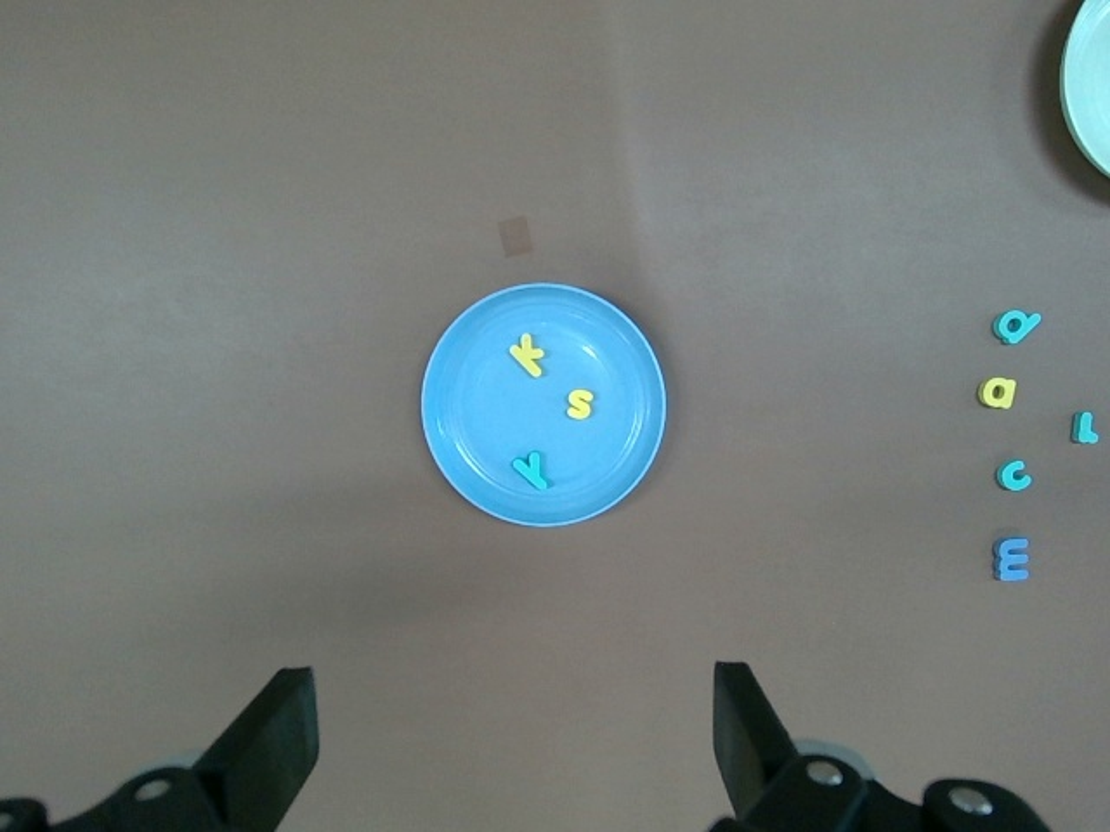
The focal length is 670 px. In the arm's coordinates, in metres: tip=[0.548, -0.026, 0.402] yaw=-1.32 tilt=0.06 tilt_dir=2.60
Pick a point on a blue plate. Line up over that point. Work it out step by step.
Blue plate: at (545, 441)
Where the gripper would land: (568, 436)
Error right in the image: about -0.018 m
Error up in the image: about -0.004 m
Image right, in the arm's axes = (cos(yaw), sin(yaw)) = (cos(-1.32), sin(-1.32)) = (0.248, -0.969)
Image up, in the arm's axes = (-sin(yaw), cos(yaw)) = (0.969, 0.248)
Move = error right * image right + error up * image up = -0.018 * (0.248, -0.969) + (-0.004) * (0.969, 0.248) = (-0.008, 0.016) m
New position = tip + move = (0.548, -0.026) + (-0.008, 0.016) = (0.540, -0.010) m
Distance to move = sqrt((-0.008)^2 + 0.016^2) = 0.018 m
Lined up already (within 0.02 m)? 0.018 < 0.02, so yes
